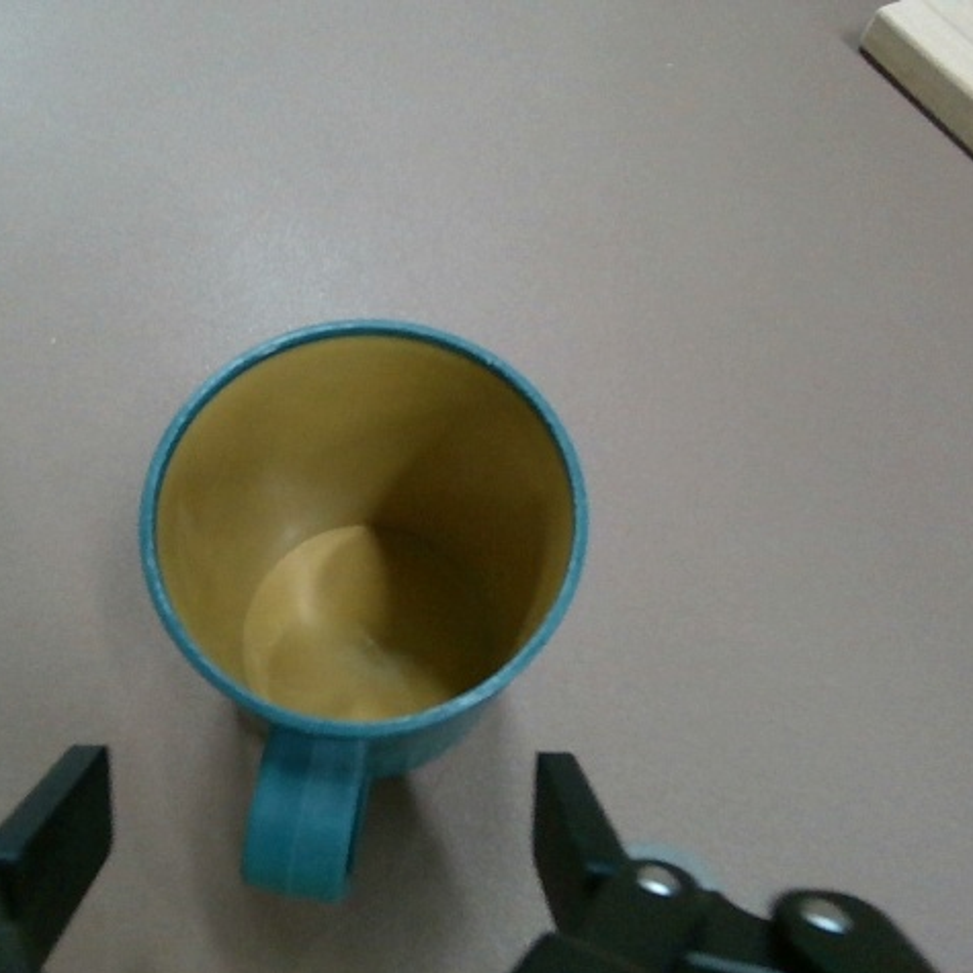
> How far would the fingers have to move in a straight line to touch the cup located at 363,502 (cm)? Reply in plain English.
9.4 cm, roughly.
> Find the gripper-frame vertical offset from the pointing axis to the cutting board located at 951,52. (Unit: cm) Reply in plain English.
That's 23.1 cm up, gripper frame.
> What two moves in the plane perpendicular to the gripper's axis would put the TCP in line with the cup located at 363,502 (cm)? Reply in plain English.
The gripper should go 0.7 cm right and 5.5 cm up.
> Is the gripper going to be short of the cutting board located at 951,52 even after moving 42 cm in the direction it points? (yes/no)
No.
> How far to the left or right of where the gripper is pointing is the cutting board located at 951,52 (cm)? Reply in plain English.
Best guess: 24.8 cm right.
